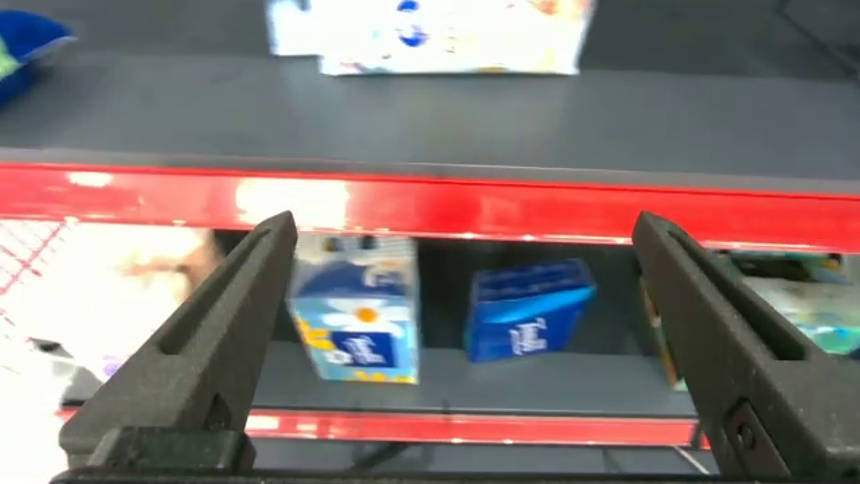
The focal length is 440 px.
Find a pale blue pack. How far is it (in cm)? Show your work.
Pixel: (354, 300)
Opposite edges: (290, 307), (417, 310)
Apparent size = √((417 − 290)² + (310 − 307)²) = 127 px
Actual size ≈ 13.7 cm
Distance = focal length × actual size / apparent size = 440 × 13.7 / 127 = 47.5 cm
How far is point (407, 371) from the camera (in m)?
0.58
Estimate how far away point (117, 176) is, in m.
0.27
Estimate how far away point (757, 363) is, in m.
0.08
